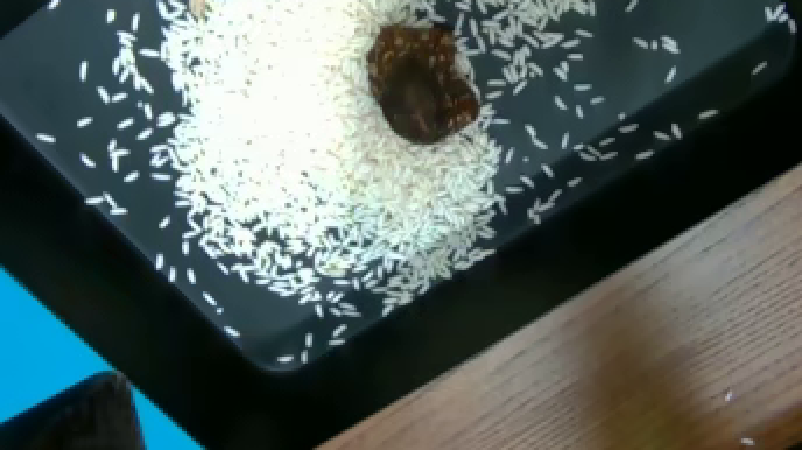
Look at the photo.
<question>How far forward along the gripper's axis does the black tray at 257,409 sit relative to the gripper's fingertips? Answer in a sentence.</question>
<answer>In the pointing direction, the distance still to close between the jaws and the black tray at 257,409 is 156 millimeters.</answer>
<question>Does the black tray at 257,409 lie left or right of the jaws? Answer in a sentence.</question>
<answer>To center on the black tray at 257,409, the arm must translate left.</answer>
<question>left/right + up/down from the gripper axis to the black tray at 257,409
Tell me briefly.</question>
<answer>It's 96 millimeters to the left and 151 millimeters down.</answer>
